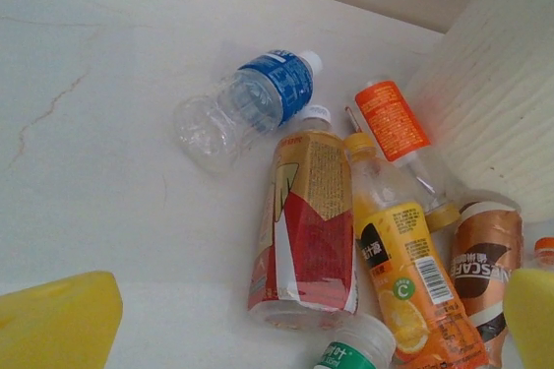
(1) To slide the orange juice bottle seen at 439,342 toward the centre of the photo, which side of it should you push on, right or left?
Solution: Right
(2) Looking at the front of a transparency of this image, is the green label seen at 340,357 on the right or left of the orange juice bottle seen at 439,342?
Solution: Left
